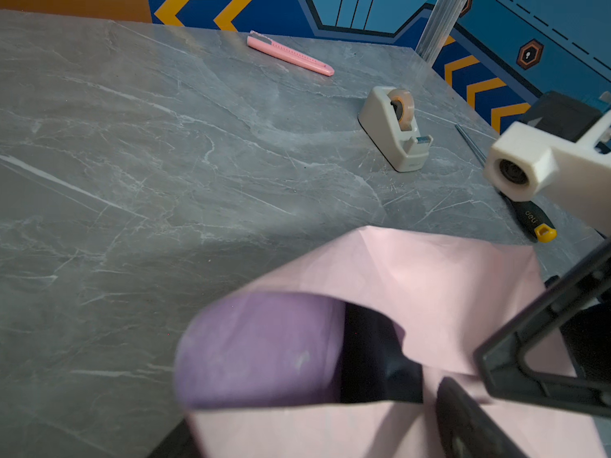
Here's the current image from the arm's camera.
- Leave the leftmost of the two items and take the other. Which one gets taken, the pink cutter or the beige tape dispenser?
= the beige tape dispenser
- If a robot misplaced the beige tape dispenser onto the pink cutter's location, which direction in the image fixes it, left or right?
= right
